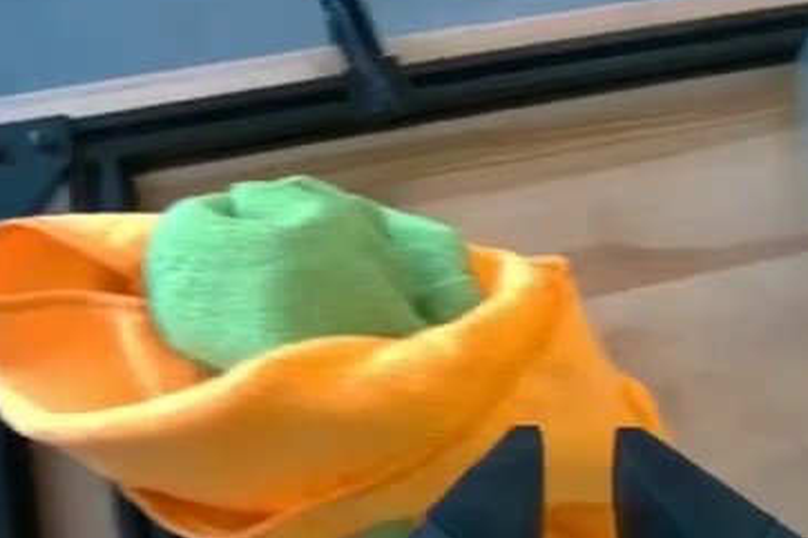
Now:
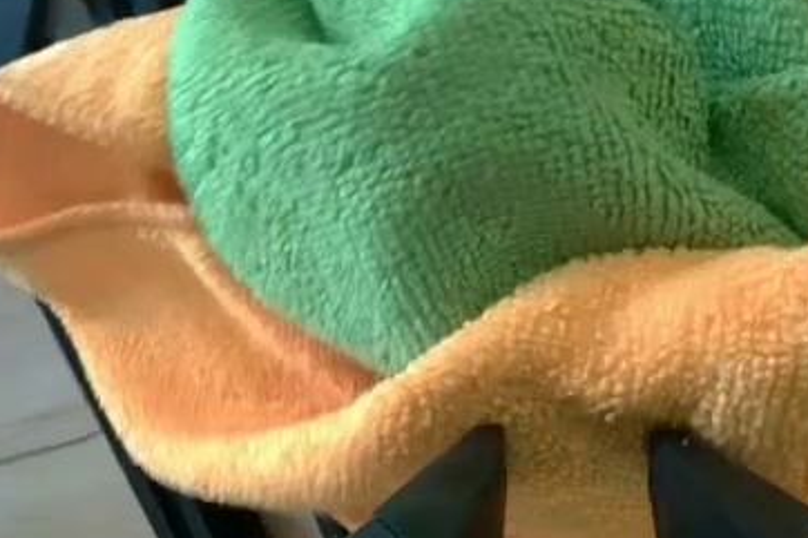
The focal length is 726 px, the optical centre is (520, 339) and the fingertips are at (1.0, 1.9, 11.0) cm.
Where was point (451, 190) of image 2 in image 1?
[307, 283]
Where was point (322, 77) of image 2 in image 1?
[258, 229]
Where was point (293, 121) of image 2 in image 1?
[235, 246]
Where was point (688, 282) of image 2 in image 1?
[400, 342]
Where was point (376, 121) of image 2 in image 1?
[278, 249]
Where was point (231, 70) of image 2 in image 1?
[207, 226]
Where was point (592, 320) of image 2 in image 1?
[356, 350]
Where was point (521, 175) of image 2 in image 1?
[336, 285]
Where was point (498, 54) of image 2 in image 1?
[337, 237]
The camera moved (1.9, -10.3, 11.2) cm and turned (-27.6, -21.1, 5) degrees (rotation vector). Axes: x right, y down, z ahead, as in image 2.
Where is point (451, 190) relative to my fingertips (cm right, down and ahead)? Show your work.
Same point in image 1: (307, 283)
Lens distortion: small
With the camera's turn undone = (307, 283) rotated by (27.6, 21.1, -5) degrees = (552, -96)
Disparity in y = -96 - 190 = -286 px
Pixels from centre = -96 - 339 = -435 px
Depth = (focal length · move down - pixels from centre · move ahead) / disparity = (726 · (-10.3) - (-435) · 11.2) / (-286) = (-7477.8 - (-4872)) / (-286) = -2605.8 / (-286) = 9.1 cm
Right of the camera = (x - centre x) · depth / focal length = (451 - 520) · 9.1 / 726 = -0.9 cm
Down from the camera = (y - centre y) · depth / focal length = (190 - 339) · 9.1 / 726 = -1.9 cm
Offset = (right, down, depth) - fingertips = (-0.9, -1.9, 9.1) - (1.0, 1.9, 11.0) = (-1.9, -3.8, -1.9) cm
Between the fingers? no
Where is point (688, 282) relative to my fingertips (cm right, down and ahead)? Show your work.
Same point in image 1: (400, 342)
Lens distortion: small
With the camera's turn undone = (400, 342) rotated by (27.6, 21.1, -5) degrees = (661, -43)
Disparity in y = -43 - 282 = -325 px
Pixels from centre = -43 - 339 = -382 px
Depth = (focal length · move down - pixels from centre · move ahead) / disparity = (726 · (-10.3) - (-382) · 11.2) / (-325) = (-7477.8 - (-4278.4)) / (-325) = -3199.4 / (-325) = 9.8 cm
Right of the camera = (x - centre x) · depth / focal length = (688 - 520) · 9.8 / 726 = 2.3 cm
Down from the camera = (y - centre y) · depth / focal length = (282 - 339) · 9.8 / 726 = -0.8 cm
Offset = (right, down, depth) - fingertips = (2.3, -0.8, 9.8) - (1.0, 1.9, 11.0) = (1.3, -2.7, -1.2) cm
Between the fingers? no
